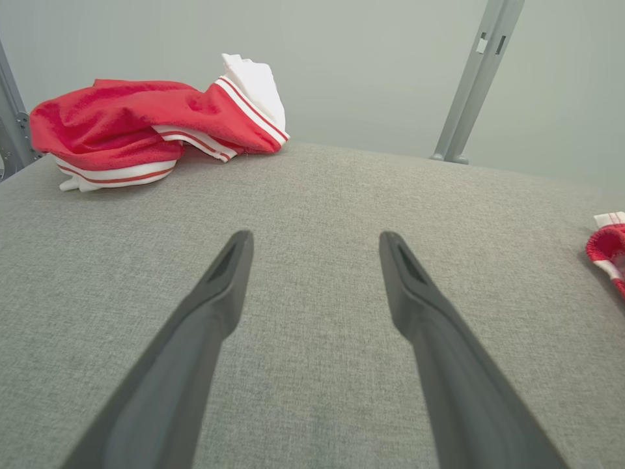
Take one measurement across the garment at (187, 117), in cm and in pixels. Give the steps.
Real size ≈ 23.0 cm
Edges: (36, 149), (279, 99)
Apparent size = √((279 − 36)² + (149 − 99)²) = 248 px
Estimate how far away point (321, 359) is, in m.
0.165
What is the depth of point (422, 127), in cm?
66.6
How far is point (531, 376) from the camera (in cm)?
16.7
